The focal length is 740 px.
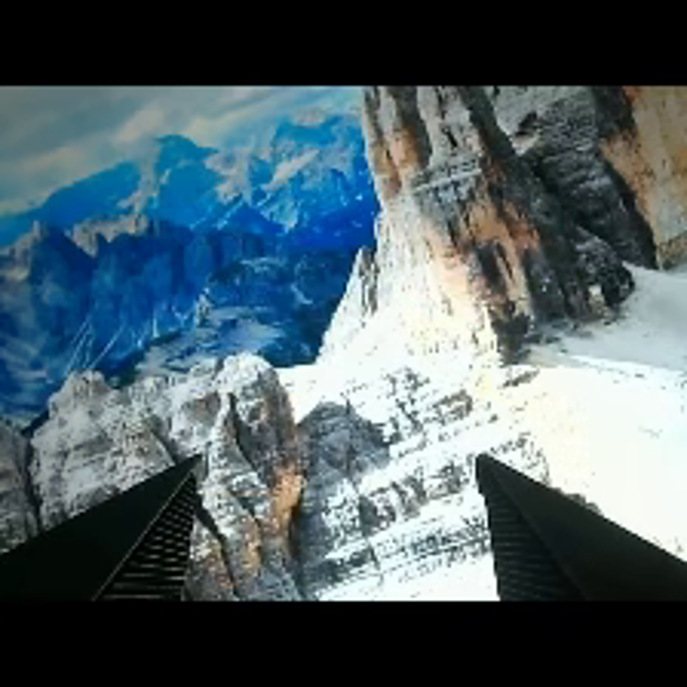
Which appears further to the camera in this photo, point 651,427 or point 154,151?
point 154,151

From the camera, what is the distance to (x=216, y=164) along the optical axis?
715mm

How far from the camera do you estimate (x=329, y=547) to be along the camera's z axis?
0.605 metres

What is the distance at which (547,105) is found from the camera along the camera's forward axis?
635mm

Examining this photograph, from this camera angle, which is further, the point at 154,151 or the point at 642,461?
the point at 154,151

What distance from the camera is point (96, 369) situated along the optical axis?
713 millimetres

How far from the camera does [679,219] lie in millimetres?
578

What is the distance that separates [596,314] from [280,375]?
266 millimetres

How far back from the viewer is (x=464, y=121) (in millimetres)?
655

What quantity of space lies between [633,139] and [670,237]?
9.2 cm

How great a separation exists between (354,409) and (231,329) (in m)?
0.141

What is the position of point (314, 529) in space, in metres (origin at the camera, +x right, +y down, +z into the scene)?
(-0.005, 0.143, 0.612)

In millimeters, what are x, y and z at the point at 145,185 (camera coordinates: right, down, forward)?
(-174, -170, 732)

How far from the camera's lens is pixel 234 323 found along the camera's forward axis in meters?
0.674

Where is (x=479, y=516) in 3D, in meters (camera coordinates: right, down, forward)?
(0.122, 0.123, 0.564)

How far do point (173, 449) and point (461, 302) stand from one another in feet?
0.945

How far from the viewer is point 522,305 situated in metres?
0.595

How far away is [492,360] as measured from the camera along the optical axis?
591 millimetres

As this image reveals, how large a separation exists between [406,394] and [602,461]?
15.9cm

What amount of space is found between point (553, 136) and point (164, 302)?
0.381 meters
